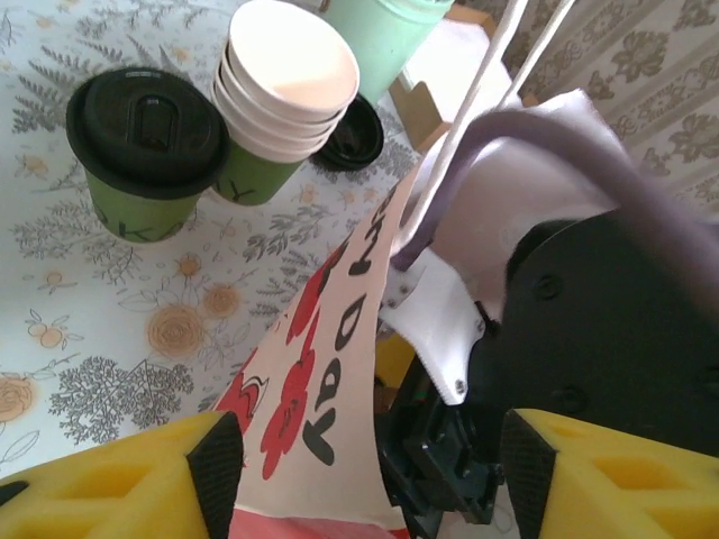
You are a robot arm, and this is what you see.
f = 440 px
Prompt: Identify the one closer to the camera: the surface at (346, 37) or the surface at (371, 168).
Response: the surface at (346, 37)

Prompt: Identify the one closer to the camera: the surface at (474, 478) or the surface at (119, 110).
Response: the surface at (474, 478)

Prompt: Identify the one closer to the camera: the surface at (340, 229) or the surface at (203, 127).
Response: the surface at (203, 127)

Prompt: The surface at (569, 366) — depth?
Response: approximately 101mm

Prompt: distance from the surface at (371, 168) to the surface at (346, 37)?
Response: approximately 135mm

